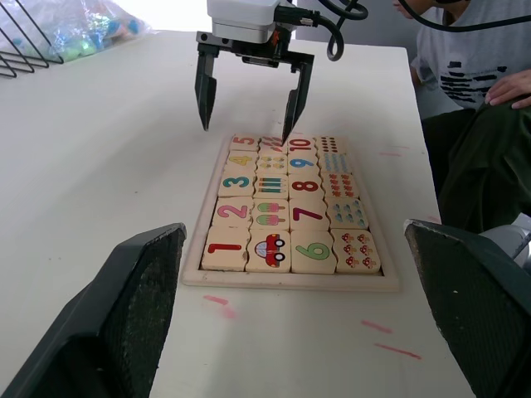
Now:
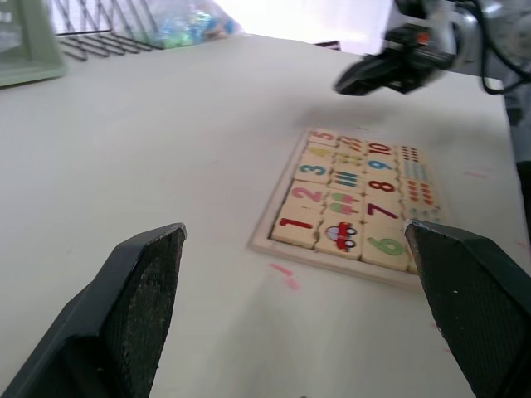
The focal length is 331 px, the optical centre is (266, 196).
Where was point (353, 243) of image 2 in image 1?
[283, 255]
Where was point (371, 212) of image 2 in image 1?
[297, 218]
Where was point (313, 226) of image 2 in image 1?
[241, 246]
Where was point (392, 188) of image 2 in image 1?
[314, 186]
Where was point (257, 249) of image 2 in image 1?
[189, 283]
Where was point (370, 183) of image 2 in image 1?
[293, 185]
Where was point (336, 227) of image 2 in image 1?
[264, 242]
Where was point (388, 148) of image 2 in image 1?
[308, 142]
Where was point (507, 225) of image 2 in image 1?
[420, 202]
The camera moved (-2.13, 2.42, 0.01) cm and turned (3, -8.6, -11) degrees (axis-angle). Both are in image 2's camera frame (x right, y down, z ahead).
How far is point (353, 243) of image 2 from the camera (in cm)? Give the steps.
Match in image 1: (283, 255)
Lens distortion: small
With the camera's turn undone = (283, 255) rotated by (-3, 8.6, 11) degrees = (320, 281)
Disparity in y = 281 - 243 = 38 px
Pixels from centre = 281 - 196 = 85 px
Depth = (focal length * move down - pixels from centre * move ahead) / disparity = (331 * 2.42 - 85 * 0.01) / 38 = (801.02 - 0.85) / 38 = 800.17 / 38 = 21.1 cm
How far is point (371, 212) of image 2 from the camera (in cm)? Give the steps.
Match in image 1: (297, 218)
Lens distortion: small
With the camera's turn undone = (297, 218) rotated by (-3, 8.6, 11) degrees = (342, 247)
Disparity in y = 247 - 212 = 35 px
Pixels from centre = 247 - 196 = 51 px
Depth = (focal length * move down - pixels from centre * move ahead) / disparity = (331 * 2.42 - 51 * 0.01) / 35 = (801.02 - 0.51) / 35 = 800.51 / 35 = 22.9 cm
